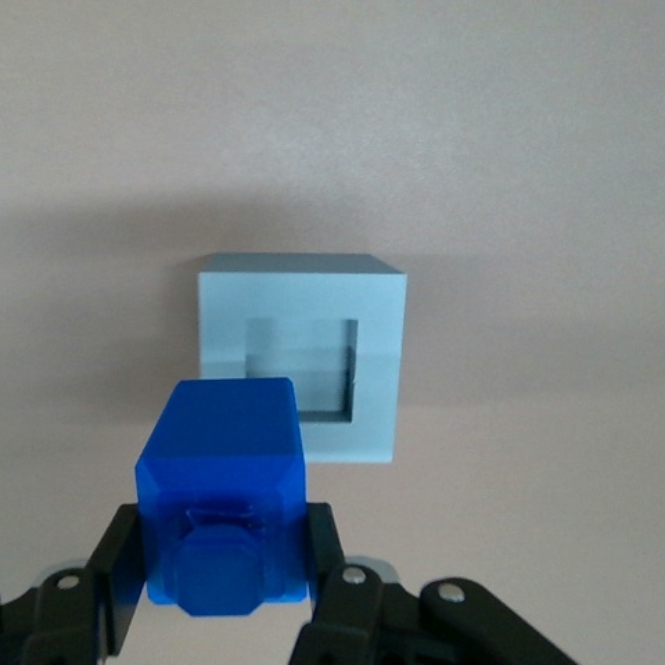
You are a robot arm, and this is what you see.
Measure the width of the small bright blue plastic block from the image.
1.7 in.
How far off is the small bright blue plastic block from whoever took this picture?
5.4 in.
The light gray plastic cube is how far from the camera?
9.8 in.
